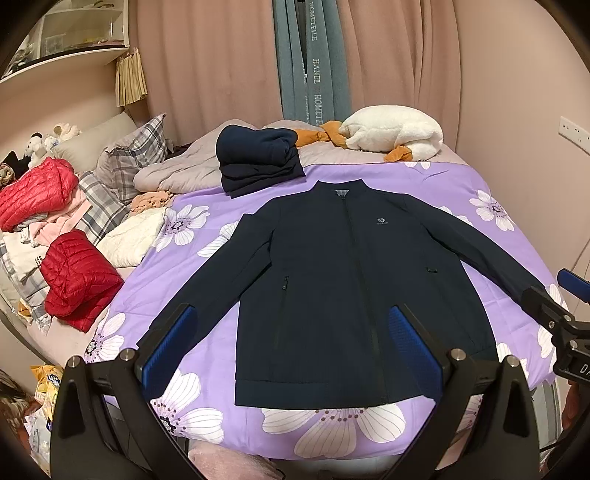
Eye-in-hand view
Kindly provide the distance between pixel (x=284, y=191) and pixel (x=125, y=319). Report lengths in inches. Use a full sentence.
The actual distance between pixel (x=284, y=191) and pixel (x=125, y=319) is close to 25.7 inches.
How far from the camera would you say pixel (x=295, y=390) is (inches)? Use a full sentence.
The depth of pixel (x=295, y=390) is 11.8 inches.
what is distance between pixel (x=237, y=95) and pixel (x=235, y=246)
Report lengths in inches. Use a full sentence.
In the real scene, pixel (x=237, y=95) and pixel (x=235, y=246) are separated by 49.4 inches, point to point.
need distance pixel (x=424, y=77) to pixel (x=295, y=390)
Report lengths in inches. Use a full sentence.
The direct distance between pixel (x=424, y=77) and pixel (x=295, y=390) works out to 69.4 inches.
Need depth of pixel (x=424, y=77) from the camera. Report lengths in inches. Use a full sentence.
Pixel (x=424, y=77) has a depth from the camera of 41.2 inches.
